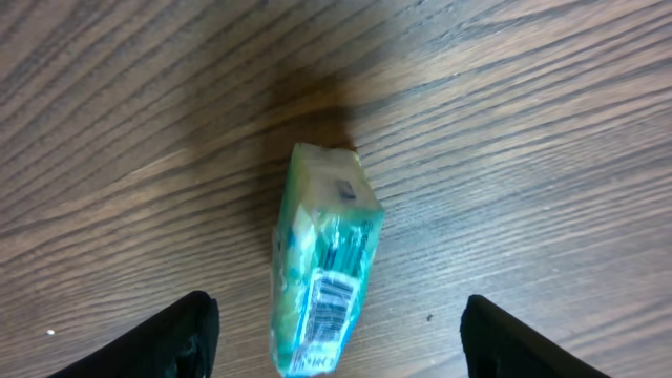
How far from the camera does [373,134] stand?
0.454 ft

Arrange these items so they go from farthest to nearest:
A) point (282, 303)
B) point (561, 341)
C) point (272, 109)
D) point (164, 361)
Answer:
point (561, 341) → point (272, 109) → point (282, 303) → point (164, 361)

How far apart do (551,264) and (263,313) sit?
0.490ft

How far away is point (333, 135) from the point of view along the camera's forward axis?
0.455 ft

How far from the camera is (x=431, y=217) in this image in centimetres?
15.5

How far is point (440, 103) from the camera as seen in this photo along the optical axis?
132 millimetres

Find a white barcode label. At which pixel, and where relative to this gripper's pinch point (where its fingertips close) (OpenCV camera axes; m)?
(330,299), offset (-0.001, 0.001, 0.011)

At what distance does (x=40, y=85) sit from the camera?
0.132 meters

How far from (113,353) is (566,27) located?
0.524ft

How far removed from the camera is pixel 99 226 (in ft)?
0.529

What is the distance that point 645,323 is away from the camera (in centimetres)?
18.2

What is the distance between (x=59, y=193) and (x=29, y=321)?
9.4cm

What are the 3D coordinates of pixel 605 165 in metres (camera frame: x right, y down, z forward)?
(0.113, -0.010, 0.142)

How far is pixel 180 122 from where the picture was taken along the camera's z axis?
138 millimetres

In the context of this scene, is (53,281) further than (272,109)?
Yes

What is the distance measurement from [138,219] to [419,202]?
0.130 meters

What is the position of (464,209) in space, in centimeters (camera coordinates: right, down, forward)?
(5.7, 0.9, 15.3)

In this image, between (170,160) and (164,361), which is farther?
(170,160)
